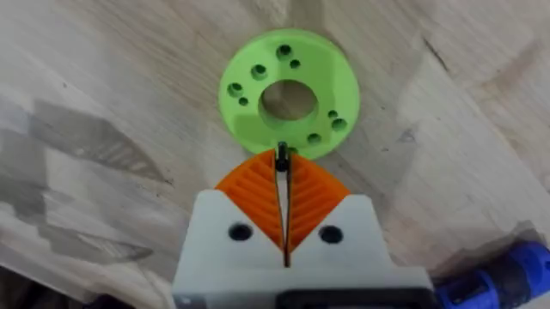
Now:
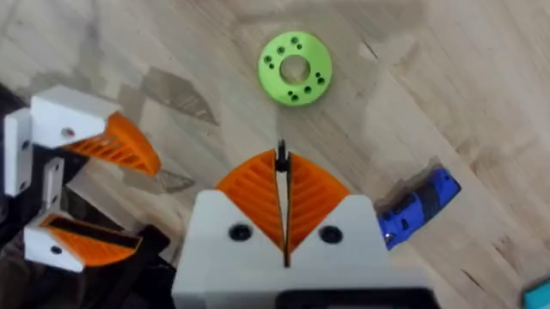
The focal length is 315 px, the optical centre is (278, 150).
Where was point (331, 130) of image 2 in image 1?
[355, 186]
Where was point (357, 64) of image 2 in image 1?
[408, 85]
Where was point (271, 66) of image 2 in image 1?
[244, 101]
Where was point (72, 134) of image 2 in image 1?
out of view
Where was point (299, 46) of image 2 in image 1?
[294, 64]
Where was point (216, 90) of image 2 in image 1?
[155, 134]
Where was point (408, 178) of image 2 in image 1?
[476, 247]
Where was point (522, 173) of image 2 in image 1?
out of view
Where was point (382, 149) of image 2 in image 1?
[440, 211]
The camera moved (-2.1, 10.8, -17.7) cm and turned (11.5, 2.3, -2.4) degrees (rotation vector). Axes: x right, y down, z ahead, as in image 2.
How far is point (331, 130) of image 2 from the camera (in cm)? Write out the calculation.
In image 1: (355, 186)
Lens distortion: small
With the camera's turn undone = (355, 186) rotated by (-11.5, -2.3, 2.4) degrees = (342, 255)
Shift in y = 255 - 130 = 125 px
Pixels from centre = 255 - 150 = 105 px
Depth = (focal length × move down - pixels from centre × move ahead) / shift = (315 × 10.8 - 105 × (-17.7)) / 125 = (3402 - (-1858.5)) / 125 = 5260.5 / 125 = 42.1 cm
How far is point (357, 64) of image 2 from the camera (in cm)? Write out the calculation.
In image 1: (408, 85)
Lens distortion: small
With the camera's turn undone = (408, 85) rotated by (-11.5, -2.3, 2.4) degrees = (392, 155)
Shift in y = 155 - 64 = 91 px
Pixels from centre = 155 - 150 = 5 px
Depth = (focal length × move down - pixels from centre × move ahead) / shift = (315 × 10.8 - 5 × (-17.7)) / 91 = (3402 - (-88.5)) / 91 = 3490.5 / 91 = 38.4 cm
